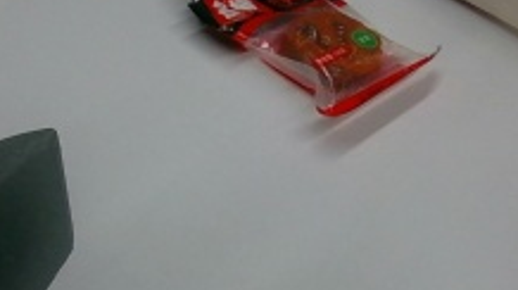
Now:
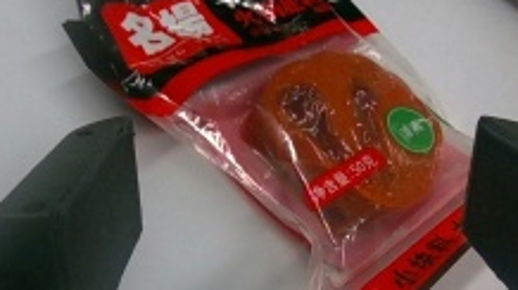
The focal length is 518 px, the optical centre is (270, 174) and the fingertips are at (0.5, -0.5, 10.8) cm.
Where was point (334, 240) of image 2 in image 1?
[327, 80]
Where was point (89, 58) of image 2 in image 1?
[202, 18]
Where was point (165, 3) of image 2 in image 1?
out of view
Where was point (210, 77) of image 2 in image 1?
[260, 24]
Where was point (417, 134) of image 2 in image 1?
[367, 40]
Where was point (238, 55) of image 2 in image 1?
[272, 15]
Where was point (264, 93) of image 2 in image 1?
[289, 29]
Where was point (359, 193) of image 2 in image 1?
[339, 63]
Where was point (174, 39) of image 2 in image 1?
[238, 11]
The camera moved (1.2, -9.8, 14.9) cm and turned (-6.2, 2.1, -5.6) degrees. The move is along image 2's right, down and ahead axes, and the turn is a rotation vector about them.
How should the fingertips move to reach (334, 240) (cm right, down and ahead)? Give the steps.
In image 1: (327, 80)
Lens distortion: small
Without the rotation = (327, 80) rotated by (6.2, -2.1, 5.6) degrees = (321, 27)
Shift in y = 27 − 240 = -213 px
Pixels from centre = 27 − 174 = -147 px
Depth = (focal length × move down − pixels from centre × move ahead) ÷ shift = (518 × (-9.8) − (-147) × 14.9) ÷ (-213) = (-5076.4 − (-2190.3)) ÷ (-213) = -2886.1 ÷ (-213) = 13.5 cm
Right of the camera = (x − centre x) × depth ÷ focal length = (334 − 270) × 13.5 ÷ 518 = 1.7 cm
Down from the camera = (y − centre y) × depth ÷ focal length = (240 − 174) × 13.5 ÷ 518 = 1.7 cm
Offset = (right, down, depth) − fingertips = (1.7, 1.7, 13.5) − (0.5, -0.5, 10.8) = (1.2, 2.2, 2.7) cm
Between the fingers? no
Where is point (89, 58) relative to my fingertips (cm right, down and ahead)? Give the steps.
In image 1: (202, 18)
Lens distortion: small
Without the rotation = (202, 18) rotated by (6.2, -2.1, 5.6) degrees = (199, -54)
Shift in y = -54 − 58 = -112 px
Pixels from centre = -54 − 174 = -228 px
Depth = (focal length × move down − pixels from centre × move ahead) ÷ shift = (518 × (-9.8) − (-228) × 14.9) ÷ (-112) = (-5076.4 − (-3397.2)) ÷ (-112) = -1679.2 ÷ (-112) = 15.0 cm
Right of the camera = (x − centre x) × depth ÷ focal length = (89 − 270) × 15.0 ÷ 518 = -5.2 cm
Down from the camera = (y − centre y) × depth ÷ focal length = (58 − 174) × 15.0 ÷ 518 = -3.4 cm
Offset = (right, down, depth) − fingertips = (-5.2, -3.4, 15.0) − (0.5, -0.5, 10.8) = (-5.7, -2.9, 4.2) cm
Between the fingers? no
